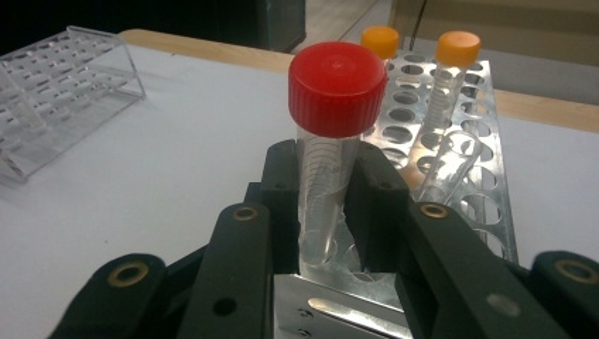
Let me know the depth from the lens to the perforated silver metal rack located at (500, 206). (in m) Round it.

The camera sees the perforated silver metal rack located at (500, 206) at a depth of 0.15 metres.

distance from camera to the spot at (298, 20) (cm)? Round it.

The spot at (298, 20) appears at a camera distance of 187 centimetres.

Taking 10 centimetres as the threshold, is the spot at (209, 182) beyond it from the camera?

yes

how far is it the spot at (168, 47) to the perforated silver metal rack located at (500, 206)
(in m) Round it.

The distance separating the spot at (168, 47) and the perforated silver metal rack located at (500, 206) is roughly 0.55 metres.

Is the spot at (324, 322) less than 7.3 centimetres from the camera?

no

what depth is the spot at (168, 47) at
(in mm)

In camera coordinates, the spot at (168, 47) has a depth of 527 millimetres.

